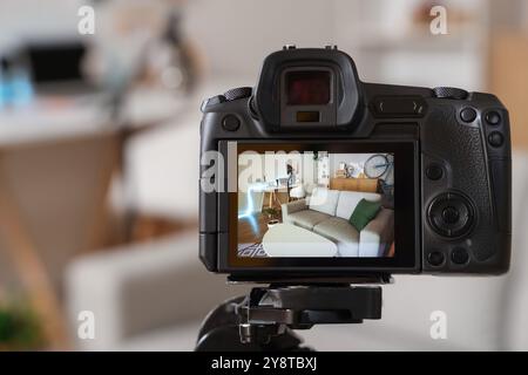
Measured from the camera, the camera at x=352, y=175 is 0.654 m away.
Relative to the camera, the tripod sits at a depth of 0.663 m.
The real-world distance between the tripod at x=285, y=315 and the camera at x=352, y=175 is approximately 0.069 m.
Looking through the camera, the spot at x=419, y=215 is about 0.656 m away.
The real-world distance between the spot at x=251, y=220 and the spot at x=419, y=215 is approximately 0.073 m.
